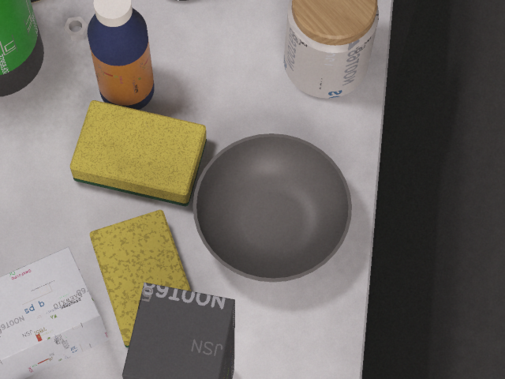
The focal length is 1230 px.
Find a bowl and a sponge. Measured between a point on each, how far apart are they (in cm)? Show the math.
Bowl: at (272, 208), depth: about 107.8 cm
Sponge: at (139, 152), depth: about 106.8 cm
Difference in the image plane: about 12.6 cm
Depth difference = 107.8 - 106.8 = 1.0 cm
Total distance = sqrt(difference in the image plane^2 + depth difference^2) = sqrt(12.6^2 + 1.0^2) = 12.6 cm
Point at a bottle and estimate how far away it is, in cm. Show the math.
Pixel: (121, 54)
Opposite edges: (92, 57), (149, 50)
Span in pixels = sqrt((149 - 92)^2 + (57 - 50)^2) = 57 px
Physical span: about 4.9 cm
Distance = focal length * physical span / span in pixels = 1230 * 4.9 / 57 = 105.7 cm
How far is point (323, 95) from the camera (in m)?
1.112
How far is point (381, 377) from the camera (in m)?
1.617
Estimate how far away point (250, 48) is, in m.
1.142
